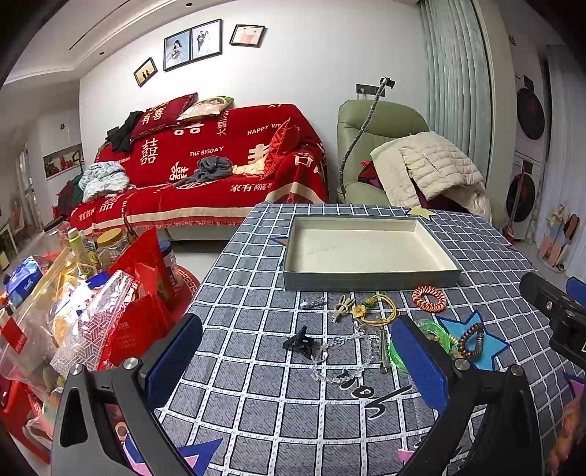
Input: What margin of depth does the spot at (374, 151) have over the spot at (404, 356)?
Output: 92.9 centimeters
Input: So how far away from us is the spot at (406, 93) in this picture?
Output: 147.2 centimeters
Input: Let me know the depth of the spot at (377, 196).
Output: 88.0 centimeters
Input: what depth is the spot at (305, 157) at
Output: 105.0 centimeters
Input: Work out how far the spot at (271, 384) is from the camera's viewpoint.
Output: 20.4 centimeters
